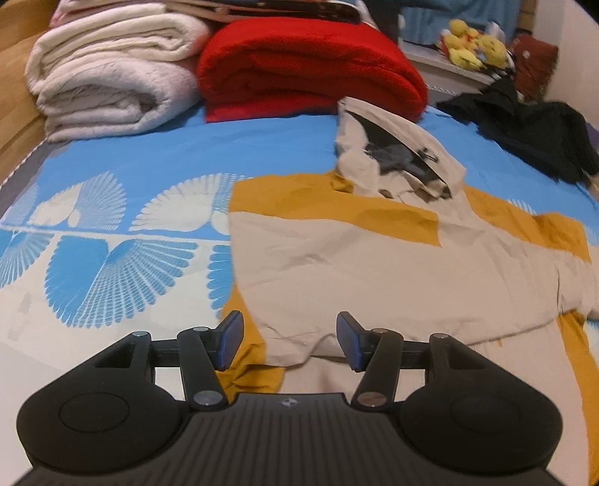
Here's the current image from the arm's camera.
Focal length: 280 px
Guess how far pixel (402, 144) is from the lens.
Pixel (402, 144) sits about 48.5 cm away.
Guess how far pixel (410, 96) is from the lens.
Pixel (410, 96) sits about 56.9 cm away.
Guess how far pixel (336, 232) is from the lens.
Pixel (336, 232) sits about 35.5 cm away.
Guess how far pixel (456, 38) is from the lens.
Pixel (456, 38) sits about 88.4 cm away.
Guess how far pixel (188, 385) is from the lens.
Pixel (188, 385) sits about 6.4 cm away.
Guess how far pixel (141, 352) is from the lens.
Pixel (141, 352) sits about 7.7 cm away.
